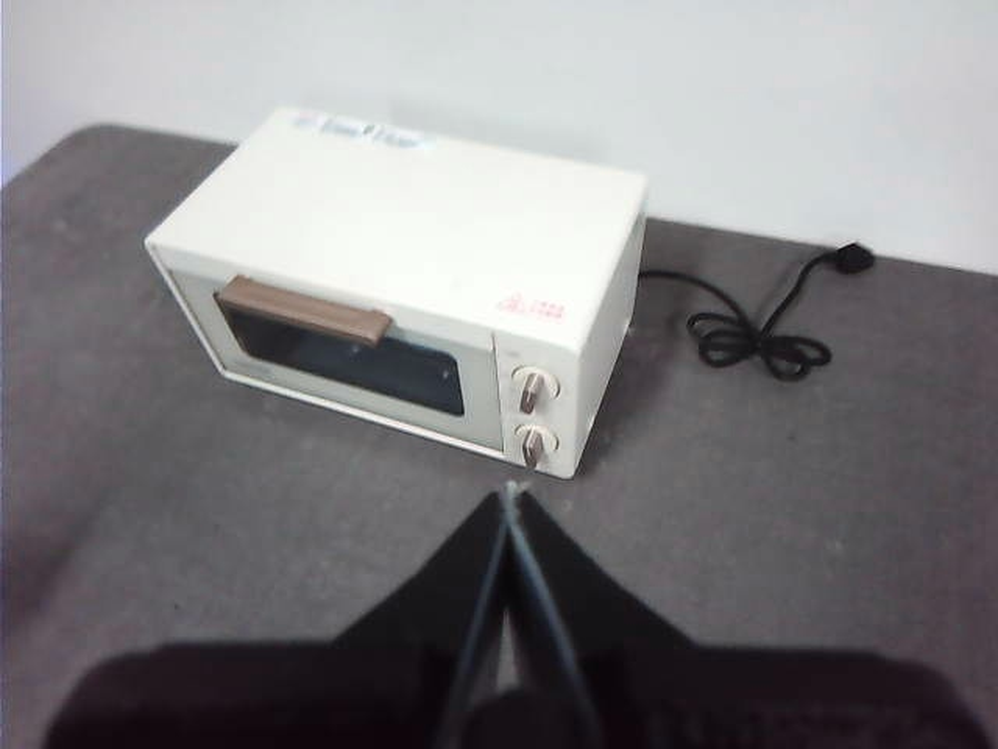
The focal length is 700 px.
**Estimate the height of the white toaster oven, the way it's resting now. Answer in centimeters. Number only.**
20.5

